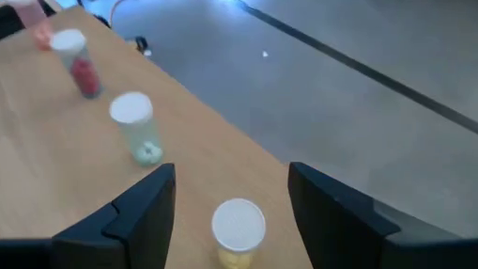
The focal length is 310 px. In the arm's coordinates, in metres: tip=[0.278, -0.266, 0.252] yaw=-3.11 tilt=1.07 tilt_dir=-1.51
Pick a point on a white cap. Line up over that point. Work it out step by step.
White cap: at (238, 217)
Going straight down, the gripper lands at: (236, 226)
Offset right in the picture ≈ 0.001 m
Offset up in the picture ≈ 0.005 m
Picture right, in the arm's axes = (cos(yaw), sin(yaw)) = (cos(-3.11), sin(-3.11)) = (-1.000, -0.032)
Picture up, in the arm's axes = (-sin(yaw), cos(yaw)) = (0.032, -1.000)
Move = offset right × picture right + offset up × picture up = 0.001 × (-1.000, -0.032) + 0.005 × (0.032, -1.000) = (-0.001, -0.005) m
New position = tip + move = (0.278, -0.266) + (-0.001, -0.005) = (0.277, -0.271) m
Distance to move = √((-0.001)² + (-0.005)²) = 0.005 m
Lined up before the move (within 0.02 m)? 0.005 < 0.02, so yes
